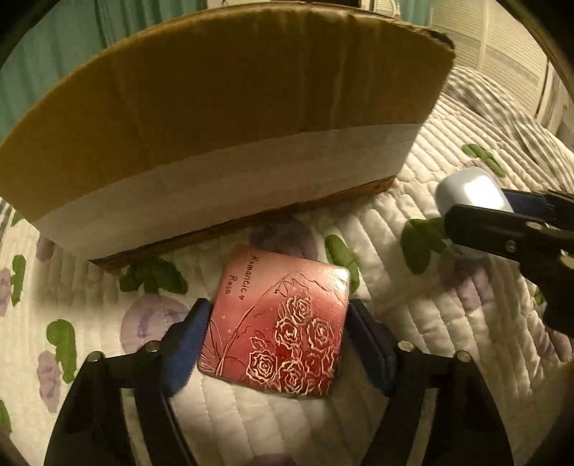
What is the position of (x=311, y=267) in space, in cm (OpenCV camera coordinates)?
(1.6, 1.0, 10.4)

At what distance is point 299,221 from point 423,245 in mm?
75

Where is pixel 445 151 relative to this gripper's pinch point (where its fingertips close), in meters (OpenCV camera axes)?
(0.144, -0.115, 0.006)

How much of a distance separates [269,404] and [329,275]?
6.7cm

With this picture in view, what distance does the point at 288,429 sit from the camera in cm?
7.3

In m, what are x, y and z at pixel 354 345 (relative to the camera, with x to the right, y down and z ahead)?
(0.035, 0.045, 0.088)

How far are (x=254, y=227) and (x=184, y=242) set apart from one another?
0.040 m

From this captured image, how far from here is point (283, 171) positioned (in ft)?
0.266

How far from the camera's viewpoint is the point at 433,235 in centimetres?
10.8

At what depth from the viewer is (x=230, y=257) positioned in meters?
0.108

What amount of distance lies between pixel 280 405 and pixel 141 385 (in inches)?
2.34

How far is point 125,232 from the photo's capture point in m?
0.080

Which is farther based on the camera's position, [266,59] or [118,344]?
[118,344]

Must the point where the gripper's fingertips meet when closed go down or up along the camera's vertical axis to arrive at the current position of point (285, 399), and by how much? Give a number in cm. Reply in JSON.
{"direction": "down", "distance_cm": 3.4}

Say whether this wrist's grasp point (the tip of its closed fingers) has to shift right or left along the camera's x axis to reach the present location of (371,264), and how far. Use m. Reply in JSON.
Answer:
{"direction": "right", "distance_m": 0.049}

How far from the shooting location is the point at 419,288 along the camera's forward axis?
0.321 feet

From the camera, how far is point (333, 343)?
0.291 ft

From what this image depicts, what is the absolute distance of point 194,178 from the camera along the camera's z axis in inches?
2.74

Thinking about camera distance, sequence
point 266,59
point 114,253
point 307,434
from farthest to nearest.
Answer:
point 114,253
point 307,434
point 266,59

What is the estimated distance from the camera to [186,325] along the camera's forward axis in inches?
3.29

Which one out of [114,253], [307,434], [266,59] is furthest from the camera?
[114,253]

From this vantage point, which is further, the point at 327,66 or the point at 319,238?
the point at 319,238

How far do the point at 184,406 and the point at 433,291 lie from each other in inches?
5.43

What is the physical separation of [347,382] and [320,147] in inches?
3.98

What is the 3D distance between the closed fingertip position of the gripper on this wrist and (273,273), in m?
0.035

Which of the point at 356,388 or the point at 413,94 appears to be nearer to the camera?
the point at 413,94

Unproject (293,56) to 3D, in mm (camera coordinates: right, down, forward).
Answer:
(4, -49, 42)
